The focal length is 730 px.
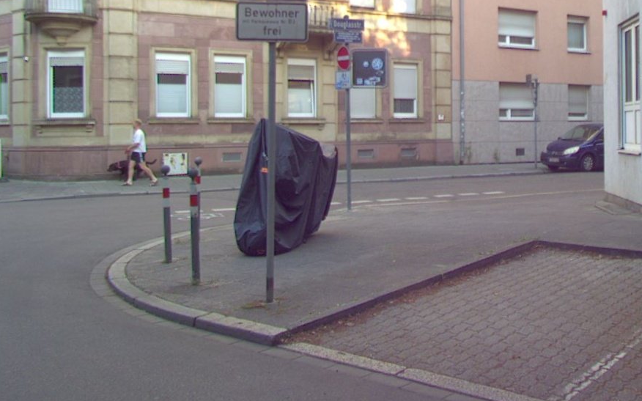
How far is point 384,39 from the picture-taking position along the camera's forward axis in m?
24.2

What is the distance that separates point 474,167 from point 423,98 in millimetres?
3084

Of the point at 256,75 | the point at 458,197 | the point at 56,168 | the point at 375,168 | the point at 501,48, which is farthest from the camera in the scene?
the point at 501,48

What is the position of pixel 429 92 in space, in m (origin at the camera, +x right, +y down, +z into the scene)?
(3.81, -3.67, 25.15)

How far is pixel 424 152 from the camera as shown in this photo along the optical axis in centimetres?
2510

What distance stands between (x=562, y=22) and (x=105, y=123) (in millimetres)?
17325

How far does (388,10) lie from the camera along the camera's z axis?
24.2m

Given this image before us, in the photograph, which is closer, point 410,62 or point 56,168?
point 56,168

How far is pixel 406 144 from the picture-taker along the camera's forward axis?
24.8 meters

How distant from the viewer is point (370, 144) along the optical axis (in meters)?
24.2

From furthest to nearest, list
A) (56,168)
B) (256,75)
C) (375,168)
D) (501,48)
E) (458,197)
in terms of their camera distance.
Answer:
1. (501,48)
2. (375,168)
3. (256,75)
4. (56,168)
5. (458,197)

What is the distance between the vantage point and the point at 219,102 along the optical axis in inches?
880

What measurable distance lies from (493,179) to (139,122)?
34.3ft

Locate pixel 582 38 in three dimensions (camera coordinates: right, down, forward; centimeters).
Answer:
(1070, -639, 2843)

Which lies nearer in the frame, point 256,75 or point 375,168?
point 256,75

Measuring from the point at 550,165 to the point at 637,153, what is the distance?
13.8m

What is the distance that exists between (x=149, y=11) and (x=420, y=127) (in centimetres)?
961

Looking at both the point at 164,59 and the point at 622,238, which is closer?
the point at 622,238

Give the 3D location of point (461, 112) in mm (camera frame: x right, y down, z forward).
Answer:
(5021, -3020, 25573)

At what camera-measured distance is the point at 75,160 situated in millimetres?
20593

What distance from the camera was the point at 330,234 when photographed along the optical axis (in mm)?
10141

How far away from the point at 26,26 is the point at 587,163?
17354mm

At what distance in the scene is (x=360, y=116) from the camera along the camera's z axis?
24.3 meters
